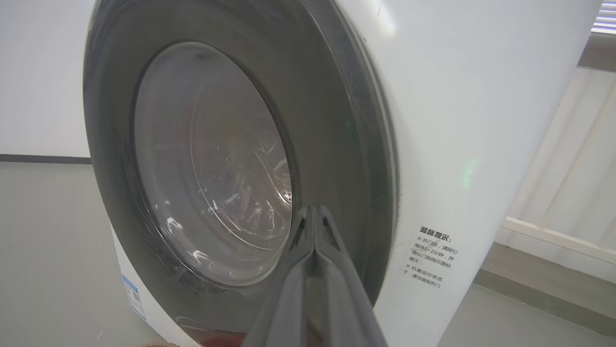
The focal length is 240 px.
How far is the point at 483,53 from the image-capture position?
146mm

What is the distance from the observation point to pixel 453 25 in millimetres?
154

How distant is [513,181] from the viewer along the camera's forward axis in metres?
0.148

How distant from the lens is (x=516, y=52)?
13.8 centimetres

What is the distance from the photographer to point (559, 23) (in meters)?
0.129

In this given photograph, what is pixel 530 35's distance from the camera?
13.6 centimetres

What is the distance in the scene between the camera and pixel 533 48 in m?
0.136

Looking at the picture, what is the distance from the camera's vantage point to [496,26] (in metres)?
0.144

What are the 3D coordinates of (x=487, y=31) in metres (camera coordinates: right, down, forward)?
(0.107, -0.085, 0.147)

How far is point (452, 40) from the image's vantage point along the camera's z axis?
15.4 cm
